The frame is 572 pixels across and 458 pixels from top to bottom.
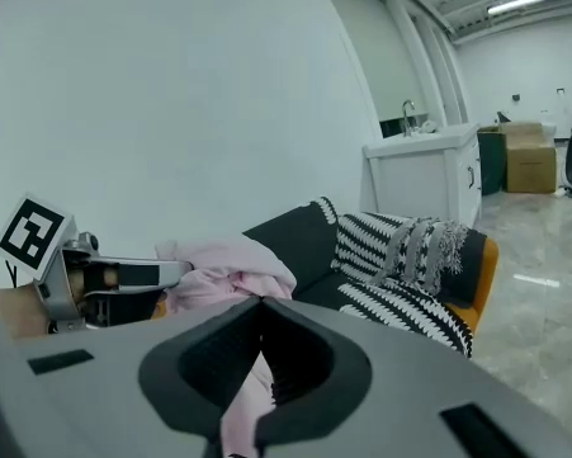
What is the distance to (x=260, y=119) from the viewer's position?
67.7 cm

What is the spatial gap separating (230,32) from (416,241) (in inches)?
41.59

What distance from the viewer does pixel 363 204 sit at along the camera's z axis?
1.021 m

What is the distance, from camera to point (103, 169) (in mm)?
448

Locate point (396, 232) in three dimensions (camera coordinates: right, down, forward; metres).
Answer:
(0.353, 0.019, 0.582)

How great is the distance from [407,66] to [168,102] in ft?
7.903

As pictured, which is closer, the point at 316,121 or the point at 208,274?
the point at 208,274

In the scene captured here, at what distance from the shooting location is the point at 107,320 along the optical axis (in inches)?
5.86

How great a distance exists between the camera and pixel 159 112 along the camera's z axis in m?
0.498

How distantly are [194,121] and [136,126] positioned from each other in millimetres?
206

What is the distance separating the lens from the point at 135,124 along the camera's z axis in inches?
18.48

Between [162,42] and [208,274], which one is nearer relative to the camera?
[208,274]

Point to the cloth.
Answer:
[225, 263]

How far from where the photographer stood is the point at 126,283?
14.3cm

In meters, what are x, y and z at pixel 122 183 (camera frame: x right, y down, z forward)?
(-0.535, -0.136, 0.489)

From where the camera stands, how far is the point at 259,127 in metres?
0.679

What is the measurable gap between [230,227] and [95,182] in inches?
19.72

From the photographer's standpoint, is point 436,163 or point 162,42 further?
point 436,163
